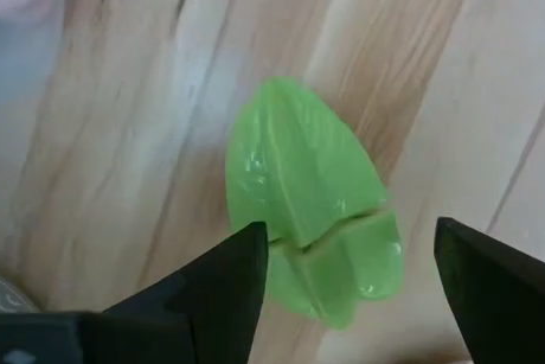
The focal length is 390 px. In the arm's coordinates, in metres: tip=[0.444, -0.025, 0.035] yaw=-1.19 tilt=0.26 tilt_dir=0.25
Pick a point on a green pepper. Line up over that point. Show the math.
Green pepper: pixel (309, 204)
Spot straight below the gripper: (348, 233)
Error right in the image ≈ -0.012 m
Error up in the image ≈ 0.009 m
Image right, in the arm's axes = (cos(yaw), sin(yaw)) = (cos(-1.19), sin(-1.19)) = (0.372, -0.928)
Image up, in the arm's axes = (-sin(yaw), cos(yaw)) = (0.928, 0.372)
Move = error right * image right + error up * image up = -0.012 * (0.372, -0.928) + 0.009 * (0.928, 0.372) = (0.004, 0.014) m
Goal = tip + move = (0.444, -0.025) + (0.004, 0.014) = (0.448, -0.011) m
Length of the move = sqrt(0.004^2 + 0.014^2) = 0.015 m
Lined up before moving (within 0.02 m)? 0.015 < 0.02, so yes
